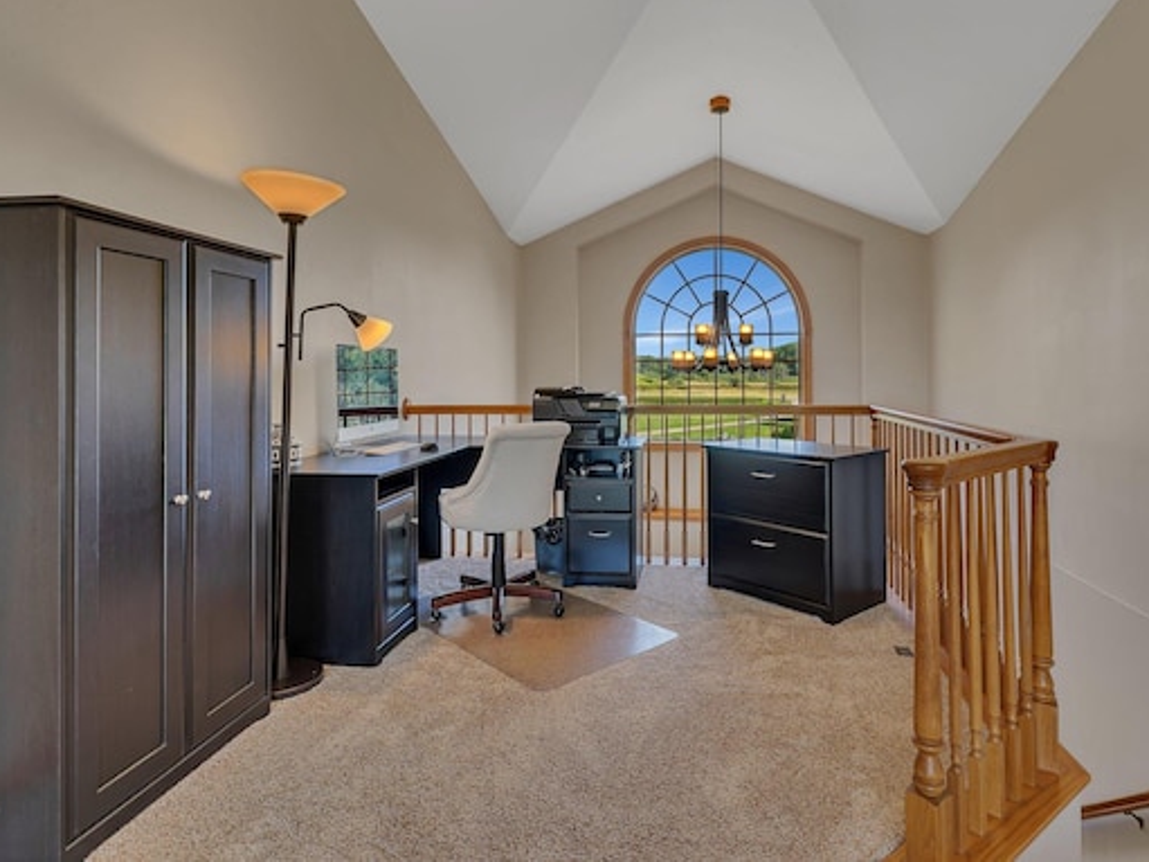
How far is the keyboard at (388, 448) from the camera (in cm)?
340.4
